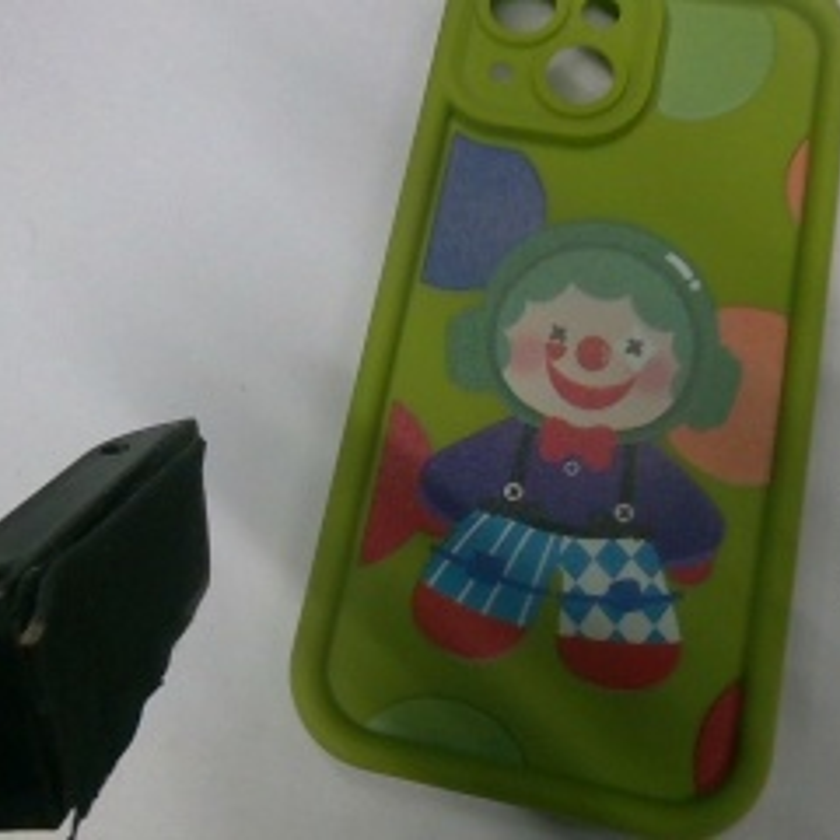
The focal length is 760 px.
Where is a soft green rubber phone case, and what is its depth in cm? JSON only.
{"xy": [540, 645], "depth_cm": 12.0}
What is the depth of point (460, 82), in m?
0.139
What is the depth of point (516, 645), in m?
0.120
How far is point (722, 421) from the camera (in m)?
0.124
